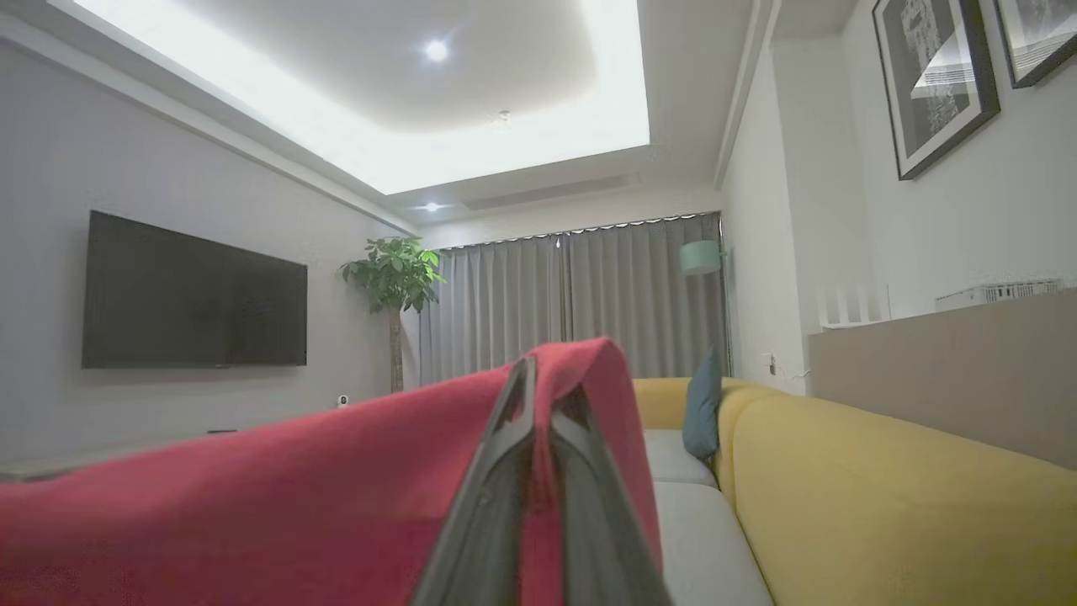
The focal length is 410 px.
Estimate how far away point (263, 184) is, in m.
2.788
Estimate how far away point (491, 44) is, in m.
2.209
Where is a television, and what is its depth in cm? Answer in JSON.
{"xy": [196, 301], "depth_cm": 221.6}
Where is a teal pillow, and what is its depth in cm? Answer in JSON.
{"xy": [704, 385], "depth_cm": 186.4}
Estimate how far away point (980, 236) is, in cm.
100.2
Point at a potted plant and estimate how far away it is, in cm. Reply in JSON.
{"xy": [394, 274], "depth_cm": 349.7}
